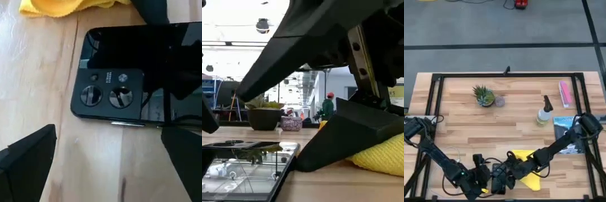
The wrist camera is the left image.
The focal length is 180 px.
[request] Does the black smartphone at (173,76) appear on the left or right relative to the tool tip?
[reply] I'm going with right.
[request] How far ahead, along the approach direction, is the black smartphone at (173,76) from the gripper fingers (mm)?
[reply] 18 mm from the fingertips.
